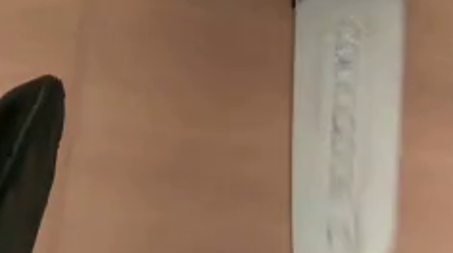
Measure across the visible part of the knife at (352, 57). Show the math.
Physical span ≈ 4.7 cm
Edge pixels: (294, 55), (404, 60)
Apparent span = √((404 − 294)² + (60 − 55)²) = 110 px
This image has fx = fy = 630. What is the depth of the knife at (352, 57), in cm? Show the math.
Depth = focal length × physical span ÷ apparent span = 630 × 4.7 ÷ 110 = 26.9 cm
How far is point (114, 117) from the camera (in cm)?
27.0
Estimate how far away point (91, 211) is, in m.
0.266
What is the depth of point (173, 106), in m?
0.272
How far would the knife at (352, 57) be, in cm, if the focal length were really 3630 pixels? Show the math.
Depth = focal length × physical span ÷ apparent span = 3630 × 4.7 ÷ 110 = 155.1 cm
